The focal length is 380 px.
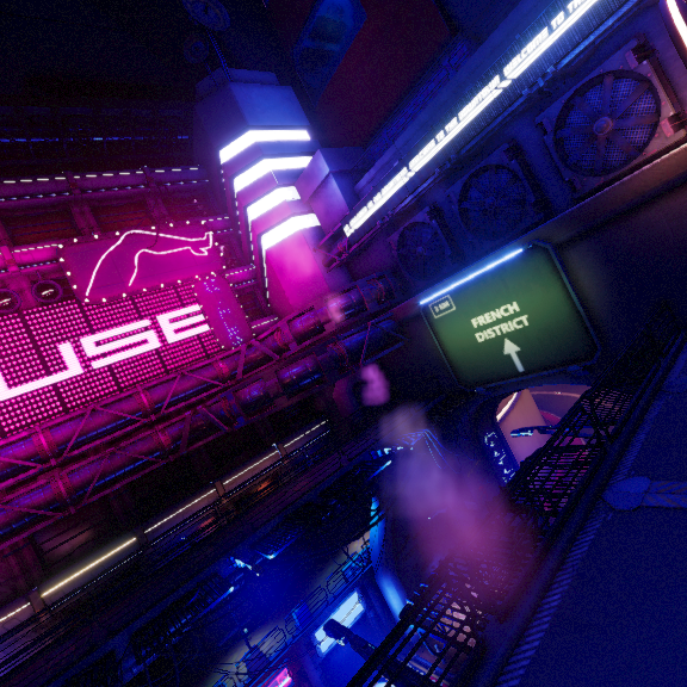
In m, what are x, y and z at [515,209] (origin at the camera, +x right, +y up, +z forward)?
(8.63, 6.71, 18.82)

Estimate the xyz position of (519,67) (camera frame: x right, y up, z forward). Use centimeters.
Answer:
(705, 1105, 1503)

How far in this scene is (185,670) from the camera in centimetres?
2322

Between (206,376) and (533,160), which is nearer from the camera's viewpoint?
(533,160)

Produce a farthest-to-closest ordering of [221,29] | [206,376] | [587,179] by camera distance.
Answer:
[221,29], [206,376], [587,179]

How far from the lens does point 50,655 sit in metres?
13.6

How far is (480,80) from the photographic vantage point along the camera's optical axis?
16261 mm

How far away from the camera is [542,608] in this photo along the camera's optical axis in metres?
5.69

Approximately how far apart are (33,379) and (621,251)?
29434 millimetres

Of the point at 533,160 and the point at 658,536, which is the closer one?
the point at 658,536

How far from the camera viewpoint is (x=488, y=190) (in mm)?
19468

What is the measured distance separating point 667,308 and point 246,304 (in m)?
27.2

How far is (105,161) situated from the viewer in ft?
114

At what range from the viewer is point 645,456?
7.91 meters

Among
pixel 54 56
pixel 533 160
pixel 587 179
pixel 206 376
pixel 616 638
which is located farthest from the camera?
pixel 54 56

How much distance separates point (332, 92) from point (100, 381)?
2922cm

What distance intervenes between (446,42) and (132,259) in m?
25.3

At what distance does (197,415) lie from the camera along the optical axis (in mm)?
23758

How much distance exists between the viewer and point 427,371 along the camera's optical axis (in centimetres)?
2368

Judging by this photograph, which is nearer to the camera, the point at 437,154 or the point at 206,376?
the point at 437,154

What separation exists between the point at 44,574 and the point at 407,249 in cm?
2761

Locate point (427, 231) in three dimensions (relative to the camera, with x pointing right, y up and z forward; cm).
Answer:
(515, 681, 2312)

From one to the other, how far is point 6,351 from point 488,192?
27511mm
